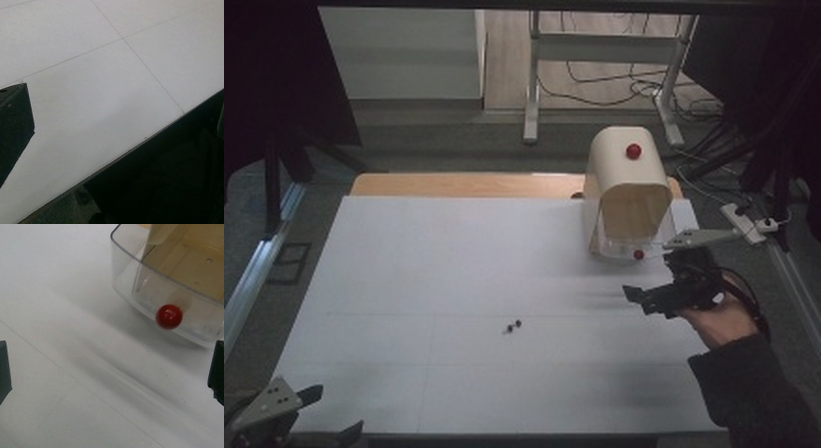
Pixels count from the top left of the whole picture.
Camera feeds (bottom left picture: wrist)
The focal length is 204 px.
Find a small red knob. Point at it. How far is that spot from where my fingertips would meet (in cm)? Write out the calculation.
Where the fingertips would meet: pixel (106, 347), depth ≈ 11.2 cm
Small red knob: pixel (168, 315), depth ≈ 13.4 cm
Forward = object depth − fingertip depth = 13.4 − 11.2 = 2.2 cm
Right of the fingertips ≈ 4.3 cm
Down from the fingertips ≈ -2.0 cm
Distance = √(forward² + right² + down²) = √(2.2² + 4.3² + (-2.0)²) = 5.2 cm
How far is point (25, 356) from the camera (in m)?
0.260
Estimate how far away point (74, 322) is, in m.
0.282
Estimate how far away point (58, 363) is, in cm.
25.5
